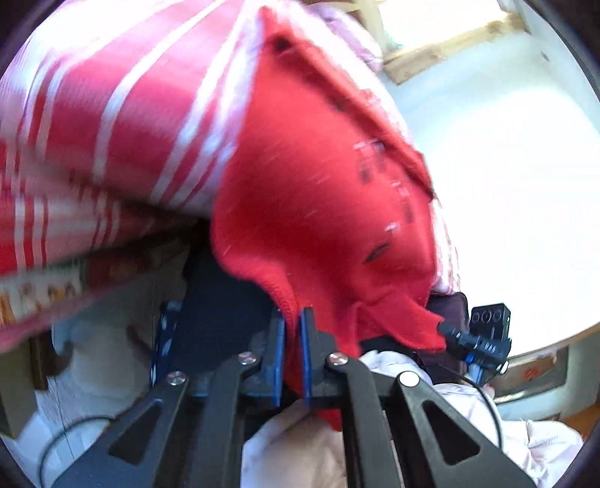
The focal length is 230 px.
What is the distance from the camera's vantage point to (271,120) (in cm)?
11.9

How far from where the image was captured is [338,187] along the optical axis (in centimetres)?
15.8

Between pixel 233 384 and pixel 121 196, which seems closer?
pixel 233 384

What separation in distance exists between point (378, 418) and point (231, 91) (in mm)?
161

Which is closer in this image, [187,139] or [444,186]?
[187,139]

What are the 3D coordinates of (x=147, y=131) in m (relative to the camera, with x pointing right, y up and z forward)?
(-0.068, 0.059, 0.080)

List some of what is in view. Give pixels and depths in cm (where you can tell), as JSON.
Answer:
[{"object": "red knit garment", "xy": [319, 195], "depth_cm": 14.8}, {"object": "red-and-white checked cloth", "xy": [113, 124]}, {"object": "pale pink padded jacket", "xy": [488, 420]}]

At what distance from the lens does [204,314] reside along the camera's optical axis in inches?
6.73

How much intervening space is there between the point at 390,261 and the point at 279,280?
159mm

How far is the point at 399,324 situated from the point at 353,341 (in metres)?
0.099

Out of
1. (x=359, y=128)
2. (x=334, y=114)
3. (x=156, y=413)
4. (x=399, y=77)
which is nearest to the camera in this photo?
(x=156, y=413)

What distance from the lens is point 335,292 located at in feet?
0.674

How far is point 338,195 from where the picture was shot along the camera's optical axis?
0.159m

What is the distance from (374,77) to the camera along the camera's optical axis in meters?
1.041

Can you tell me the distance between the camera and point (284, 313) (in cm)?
11.4

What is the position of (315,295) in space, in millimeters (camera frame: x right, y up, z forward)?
(17, -31, 180)

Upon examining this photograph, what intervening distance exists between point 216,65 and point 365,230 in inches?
6.70

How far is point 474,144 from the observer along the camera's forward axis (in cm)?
128.9
